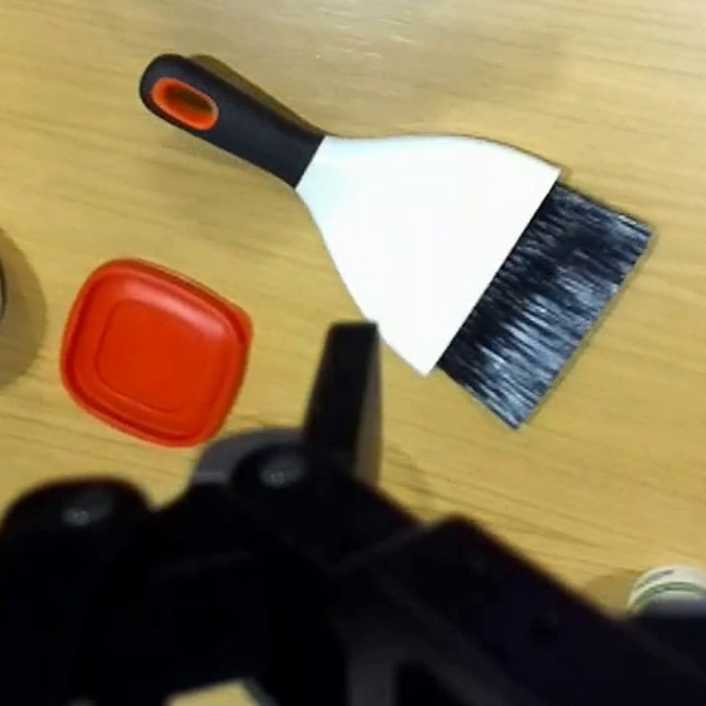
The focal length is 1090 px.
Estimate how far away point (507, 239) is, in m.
0.629
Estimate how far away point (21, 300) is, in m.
0.694
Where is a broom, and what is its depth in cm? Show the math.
Position in the image: (429, 215)
Endpoints: (155, 58), (590, 334)
Size in the image = √((590 - 155)² + (334 - 58)²) = 515 px
Real size ≈ 29.6 cm
Distance = focal length · real size / size in the image = 1090 · 29.6 / 515 = 62.6 cm
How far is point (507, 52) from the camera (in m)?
0.600
